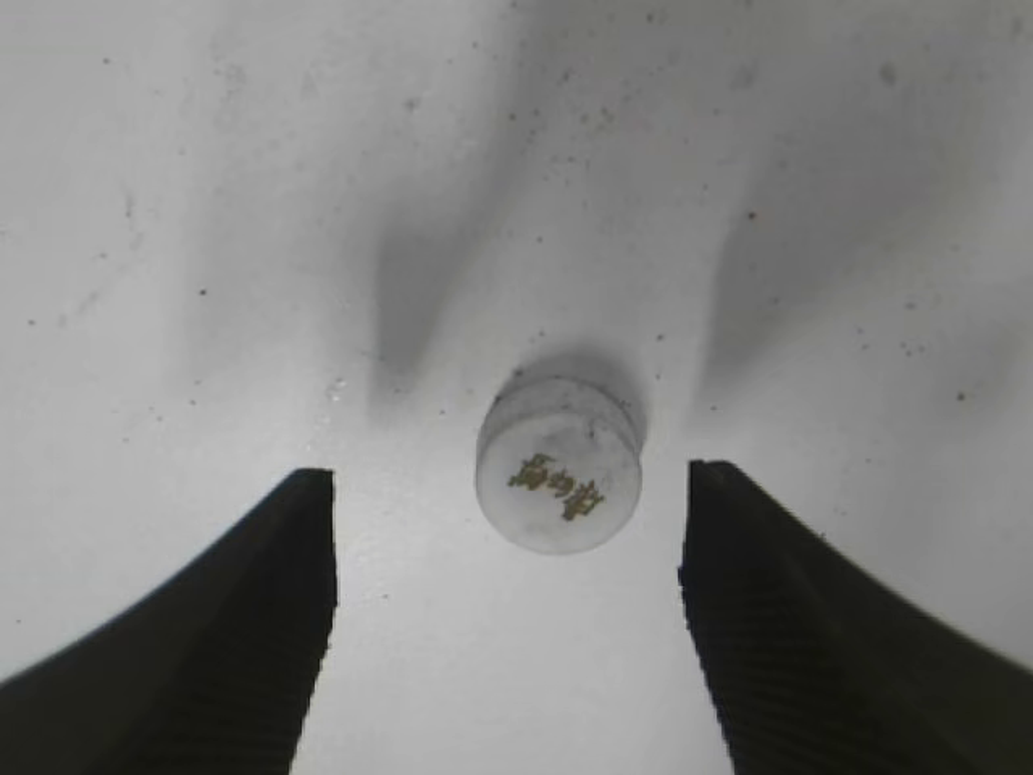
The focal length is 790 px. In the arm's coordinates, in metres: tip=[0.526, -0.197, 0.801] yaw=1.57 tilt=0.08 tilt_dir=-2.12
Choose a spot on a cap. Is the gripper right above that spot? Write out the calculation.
Cap: pixel (559, 465)
Going straight down, the gripper lands at: (516, 484)
Offset right in the picture ≈ 0.007 m
Offset up in the picture ≈ 0.004 m
Picture right, in the arm's axes = (cos(yaw), sin(yaw)) = (cos(1.57), sin(1.57)) = (0.001, 1.000)
Picture up, in the arm's axes = (-sin(yaw), cos(yaw)) = (-1.000, 0.001)
Move = offset right × picture right + offset up × picture up = 0.007 × (0.001, 1.000) + 0.004 × (-1.000, 0.001) = (-0.004, 0.007) m
Goal = tip + move = (0.526, -0.197) + (-0.004, 0.007) = (0.522, -0.190) m
Length of the move = √((-0.004)² + 0.007²) = 0.008 m
Lined up (within 0.02 m)? 0.008 < 0.02, so yes
